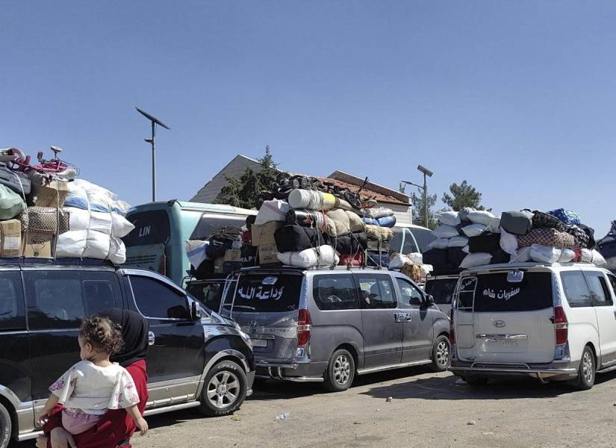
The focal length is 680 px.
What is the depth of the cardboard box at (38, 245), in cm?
753.1
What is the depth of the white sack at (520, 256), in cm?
1066.4
